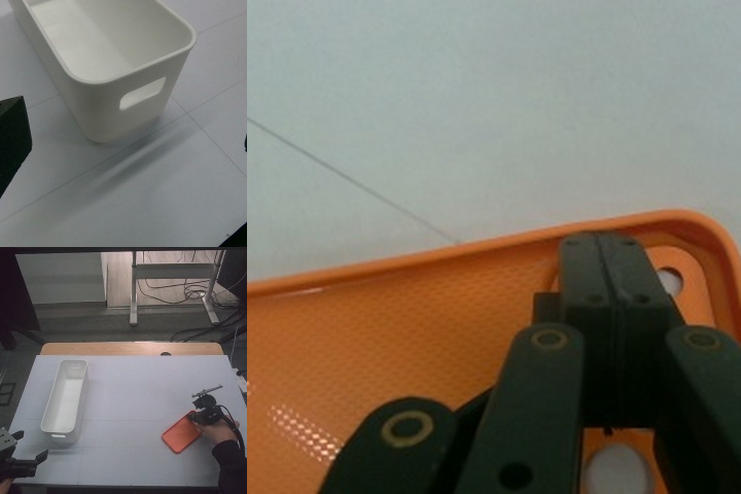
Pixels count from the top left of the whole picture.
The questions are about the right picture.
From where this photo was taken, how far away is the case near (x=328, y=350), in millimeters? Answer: about 125 mm
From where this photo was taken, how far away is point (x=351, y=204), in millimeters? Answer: about 134 mm
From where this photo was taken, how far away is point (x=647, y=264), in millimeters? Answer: about 83 mm
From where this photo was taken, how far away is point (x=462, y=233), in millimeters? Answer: about 124 mm
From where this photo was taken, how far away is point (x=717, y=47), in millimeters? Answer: about 116 mm
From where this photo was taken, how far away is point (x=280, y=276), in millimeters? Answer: about 135 mm
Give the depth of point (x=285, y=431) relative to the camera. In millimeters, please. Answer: about 124 mm
